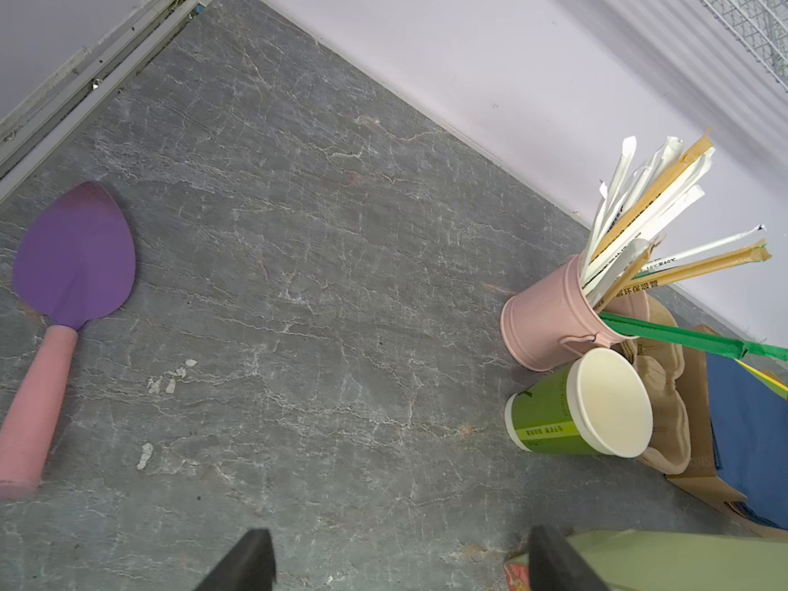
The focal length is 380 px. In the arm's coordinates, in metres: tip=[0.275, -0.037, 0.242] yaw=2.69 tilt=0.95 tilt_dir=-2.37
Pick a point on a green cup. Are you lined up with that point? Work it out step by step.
Green cup: at (582, 411)
Spot straight below the gripper: (260, 527)
Gap right in the picture ≈ 0.224 m
Gap up in the picture ≈ 0.076 m
Picture right, in the arm's axes = (cos(yaw), sin(yaw)) = (cos(2.69), sin(2.69)) = (-0.900, 0.436)
Picture up, in the arm's axes = (-sin(yaw), cos(yaw)) = (-0.436, -0.900)
Move = gap right × picture right + gap up × picture up = 0.224 × (-0.900, 0.436) + 0.076 × (-0.436, -0.900) = (-0.235, 0.029) m
Target = tip + move = (0.275, -0.037) + (-0.235, 0.029) = (0.040, -0.008) m
Distance to move = √((-0.235)² + 0.029²) = 0.237 m
Lined up (within 0.02 m)? 0.237 ≥ 0.02, so no
